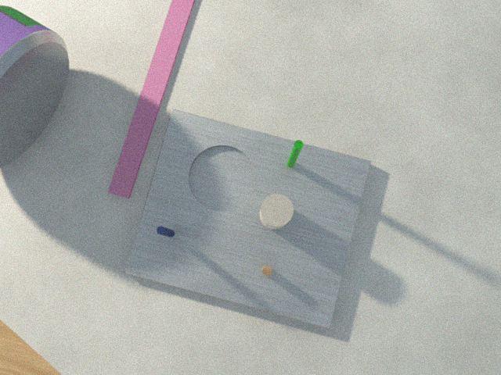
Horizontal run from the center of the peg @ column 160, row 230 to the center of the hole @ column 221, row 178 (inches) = 1.7
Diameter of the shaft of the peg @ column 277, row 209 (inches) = 0.7
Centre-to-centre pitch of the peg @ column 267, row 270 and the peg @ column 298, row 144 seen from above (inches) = 2.5
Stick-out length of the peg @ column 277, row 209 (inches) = 1.3
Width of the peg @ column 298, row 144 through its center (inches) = 0.2
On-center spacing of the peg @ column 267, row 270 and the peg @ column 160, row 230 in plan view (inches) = 2.3
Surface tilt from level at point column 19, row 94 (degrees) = 90
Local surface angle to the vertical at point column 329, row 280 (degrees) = 90
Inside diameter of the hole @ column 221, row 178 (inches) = 1.5
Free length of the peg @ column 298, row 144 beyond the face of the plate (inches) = 2.4
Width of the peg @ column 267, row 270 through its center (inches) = 0.2
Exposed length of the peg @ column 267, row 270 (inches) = 0.7
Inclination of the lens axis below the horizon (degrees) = 83
